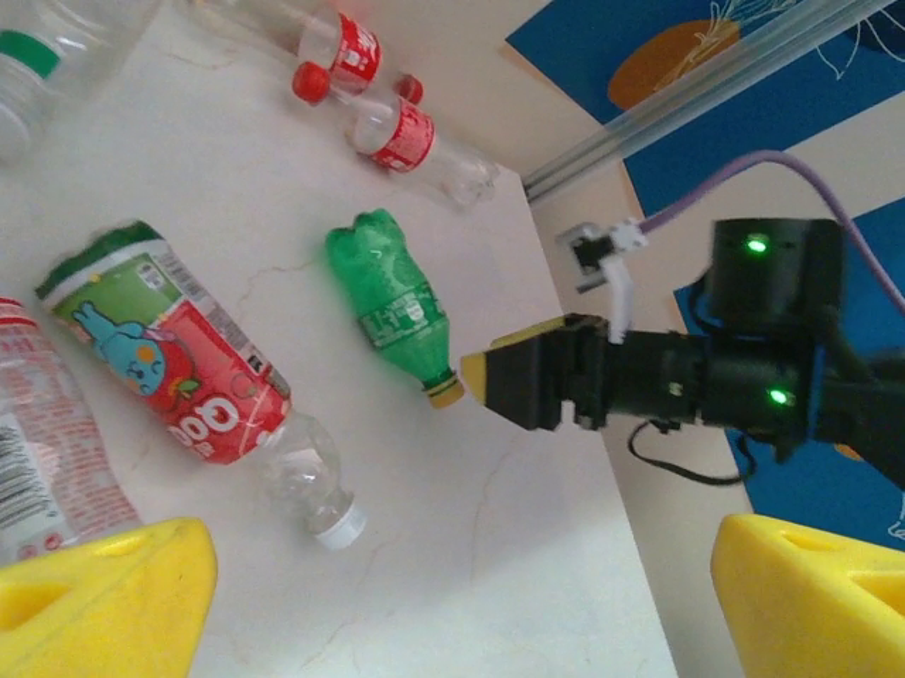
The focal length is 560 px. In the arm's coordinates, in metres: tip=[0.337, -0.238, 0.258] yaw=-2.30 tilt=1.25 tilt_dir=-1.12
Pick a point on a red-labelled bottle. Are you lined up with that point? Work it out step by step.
Red-labelled bottle: at (183, 382)
Going straight down, the gripper lands at: (10, 655)
Offset right in the image ≈ 0.011 m
Offset up in the image ≈ 0.112 m
Image right, in the arm's axes = (cos(yaw), sin(yaw)) = (cos(-2.30), sin(-2.30)) = (-0.666, -0.746)
Image up, in the arm's axes = (-sin(yaw), cos(yaw)) = (0.746, -0.666)
Move = offset right × image right + offset up × image up = 0.011 × (-0.666, -0.746) + 0.112 × (0.746, -0.666) = (0.076, -0.083) m
Goal = tip + move = (0.337, -0.238) + (0.076, -0.083) = (0.413, -0.321) m
Length of the move = √(0.076² + (-0.083)²) = 0.113 m
Lined up (within 0.02 m)? 0.113 ≥ 0.02, so no
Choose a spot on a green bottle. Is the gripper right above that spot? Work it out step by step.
Green bottle: at (392, 301)
Going straight down, the gripper lands at: (10, 655)
Offset right in the image ≈ 0.137 m
Offset up in the image ≈ 0.238 m
Image right, in the arm's axes = (cos(yaw), sin(yaw)) = (cos(-2.30), sin(-2.30)) = (-0.666, -0.746)
Image up, in the arm's axes = (-sin(yaw), cos(yaw)) = (0.746, -0.666)
Move = offset right × image right + offset up × image up = 0.137 × (-0.666, -0.746) + 0.238 × (0.746, -0.666) = (0.086, -0.261) m
Goal = tip + move = (0.337, -0.238) + (0.086, -0.261) = (0.423, -0.499) m
Length of the move = √(0.086² + (-0.261)²) = 0.275 m
Lined up (within 0.02 m)? 0.275 ≥ 0.02, so no
